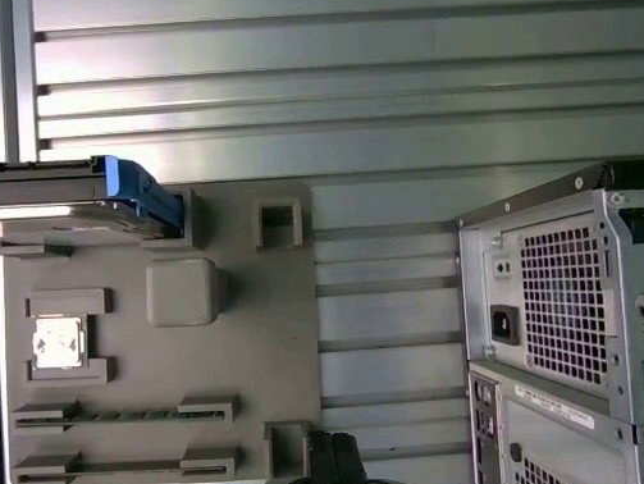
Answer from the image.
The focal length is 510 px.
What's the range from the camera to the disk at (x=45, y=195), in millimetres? Looks like 202 mm.
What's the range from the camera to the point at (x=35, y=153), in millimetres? Looks like 354 mm.
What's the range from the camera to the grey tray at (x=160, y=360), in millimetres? Looks like 344 mm.
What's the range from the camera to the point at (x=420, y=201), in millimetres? Looks like 374 mm.
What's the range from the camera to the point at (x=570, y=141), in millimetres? Looks like 387 mm.
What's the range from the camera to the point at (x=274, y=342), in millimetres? Looks like 353 mm.
